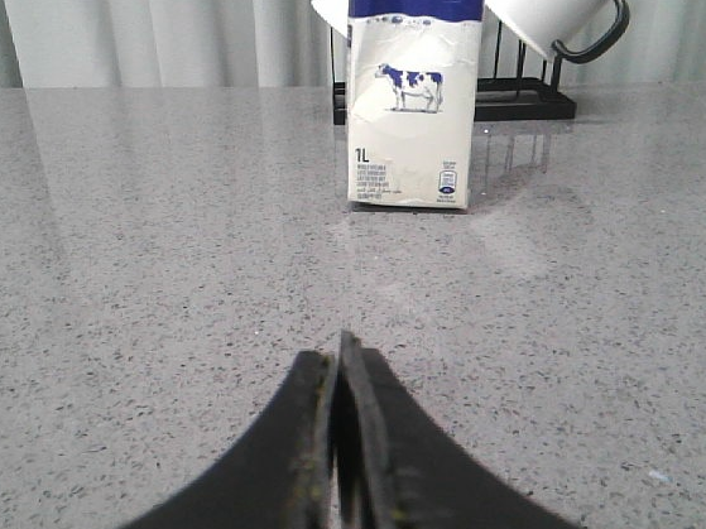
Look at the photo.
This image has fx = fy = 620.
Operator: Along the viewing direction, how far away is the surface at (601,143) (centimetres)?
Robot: Close to 51.4 centimetres.
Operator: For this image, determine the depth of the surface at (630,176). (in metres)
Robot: 0.441 metres from the camera.
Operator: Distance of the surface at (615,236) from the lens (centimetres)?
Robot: I'd say 35.2 centimetres.
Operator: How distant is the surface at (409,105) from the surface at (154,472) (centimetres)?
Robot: Best guess: 24.1 centimetres.
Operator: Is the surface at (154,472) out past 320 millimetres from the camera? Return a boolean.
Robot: False
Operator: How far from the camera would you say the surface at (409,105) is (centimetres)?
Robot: 35.4 centimetres, roughly.
